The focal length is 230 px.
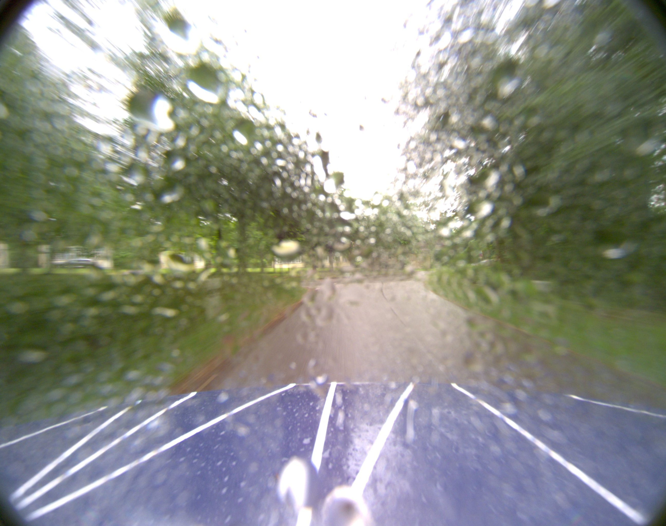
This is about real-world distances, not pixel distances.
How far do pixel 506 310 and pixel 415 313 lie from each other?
2.64m

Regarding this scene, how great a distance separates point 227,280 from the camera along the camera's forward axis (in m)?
10.6

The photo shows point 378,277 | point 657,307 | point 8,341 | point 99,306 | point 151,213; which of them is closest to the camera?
point 8,341

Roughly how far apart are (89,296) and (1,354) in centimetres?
163

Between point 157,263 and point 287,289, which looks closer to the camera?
point 287,289

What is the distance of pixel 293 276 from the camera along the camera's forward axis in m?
29.1

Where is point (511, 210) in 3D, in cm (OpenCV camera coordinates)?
(743, -228, 979)

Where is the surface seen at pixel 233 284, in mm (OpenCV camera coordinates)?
(-4278, 817, 9944)

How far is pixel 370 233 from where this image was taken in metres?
38.4

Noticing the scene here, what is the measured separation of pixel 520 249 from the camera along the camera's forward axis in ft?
32.1

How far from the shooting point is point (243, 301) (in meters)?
8.34

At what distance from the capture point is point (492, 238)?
56.8 feet

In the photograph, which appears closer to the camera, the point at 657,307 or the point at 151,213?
the point at 657,307

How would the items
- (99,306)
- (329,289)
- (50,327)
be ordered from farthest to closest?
(329,289) → (99,306) → (50,327)

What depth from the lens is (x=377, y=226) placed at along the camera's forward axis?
132 ft

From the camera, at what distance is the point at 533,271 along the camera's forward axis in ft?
31.3

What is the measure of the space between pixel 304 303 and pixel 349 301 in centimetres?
244

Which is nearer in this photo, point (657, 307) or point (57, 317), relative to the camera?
point (57, 317)

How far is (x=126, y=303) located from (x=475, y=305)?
10.5 m

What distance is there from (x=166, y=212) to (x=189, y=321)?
24.9 ft

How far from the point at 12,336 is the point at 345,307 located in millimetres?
8255

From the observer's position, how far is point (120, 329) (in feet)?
16.3

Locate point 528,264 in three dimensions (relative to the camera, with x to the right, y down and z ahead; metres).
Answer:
(8.01, -0.04, 9.66)
